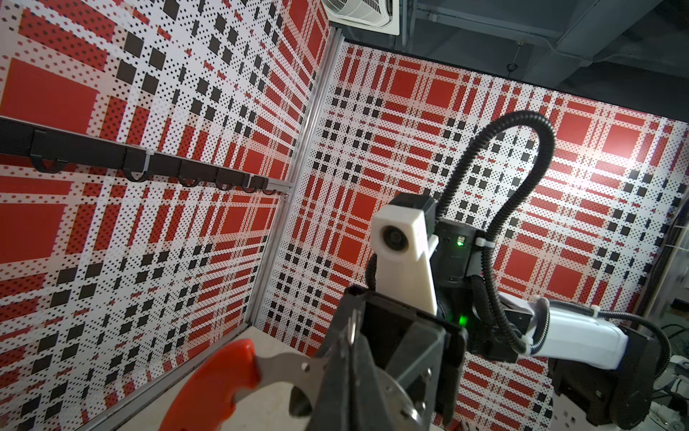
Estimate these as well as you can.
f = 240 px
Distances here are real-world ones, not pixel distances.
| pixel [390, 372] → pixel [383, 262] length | 72 mm |
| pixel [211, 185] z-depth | 522 mm |
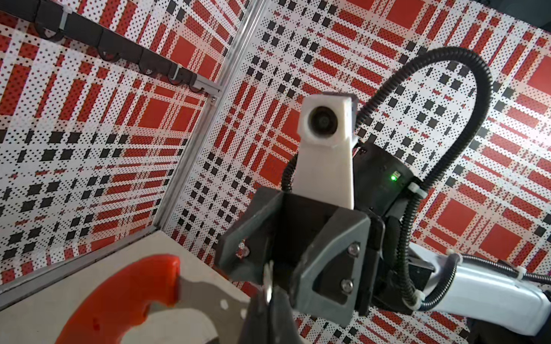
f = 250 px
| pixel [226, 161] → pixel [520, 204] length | 780 mm |
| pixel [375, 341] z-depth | 763 mm |
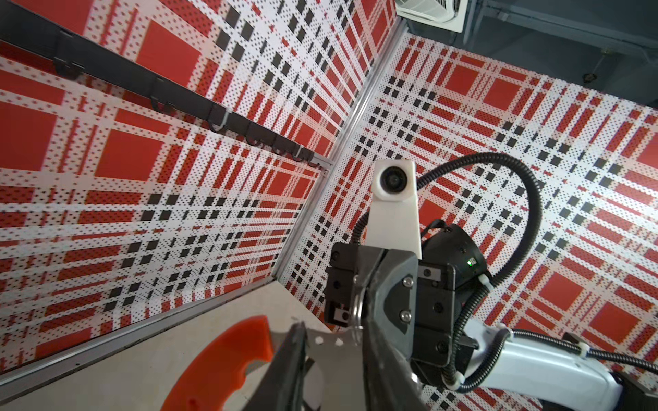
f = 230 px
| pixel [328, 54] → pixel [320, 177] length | 379 mm |
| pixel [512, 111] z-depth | 643 mm |
